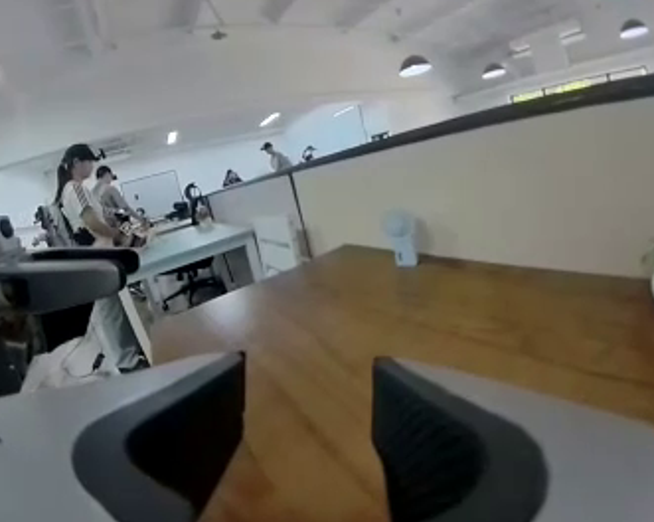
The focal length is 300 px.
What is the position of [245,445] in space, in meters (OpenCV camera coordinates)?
(-0.080, 0.193, 0.286)

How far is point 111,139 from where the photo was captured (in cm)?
326.6

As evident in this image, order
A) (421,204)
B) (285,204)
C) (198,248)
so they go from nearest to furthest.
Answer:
(421,204) < (285,204) < (198,248)

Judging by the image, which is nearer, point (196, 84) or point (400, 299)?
point (400, 299)

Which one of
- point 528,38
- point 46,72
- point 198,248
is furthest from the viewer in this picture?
point 528,38

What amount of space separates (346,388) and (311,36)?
5007mm

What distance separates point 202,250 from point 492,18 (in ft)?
19.795

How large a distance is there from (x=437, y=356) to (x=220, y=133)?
16.275 ft

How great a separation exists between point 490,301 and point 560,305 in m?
0.099

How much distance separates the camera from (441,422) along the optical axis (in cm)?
7.7

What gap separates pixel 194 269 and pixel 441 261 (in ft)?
8.558

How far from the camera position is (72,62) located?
263.6 cm

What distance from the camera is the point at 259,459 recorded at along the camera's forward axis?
10.51 inches

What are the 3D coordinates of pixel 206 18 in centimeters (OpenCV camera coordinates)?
(-161.0, -317.4, 297.2)

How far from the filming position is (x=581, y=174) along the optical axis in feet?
1.177

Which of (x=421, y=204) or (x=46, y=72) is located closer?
(x=421, y=204)

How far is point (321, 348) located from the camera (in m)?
0.434

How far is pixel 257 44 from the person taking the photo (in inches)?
139.54

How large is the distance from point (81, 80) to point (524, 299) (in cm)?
489.1

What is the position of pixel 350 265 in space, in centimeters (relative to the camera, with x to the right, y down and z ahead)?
(5.8, 1.3, 73.4)

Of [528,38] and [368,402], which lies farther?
[528,38]

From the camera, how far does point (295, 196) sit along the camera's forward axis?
1.097 meters

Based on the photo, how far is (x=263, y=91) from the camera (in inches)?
149.49
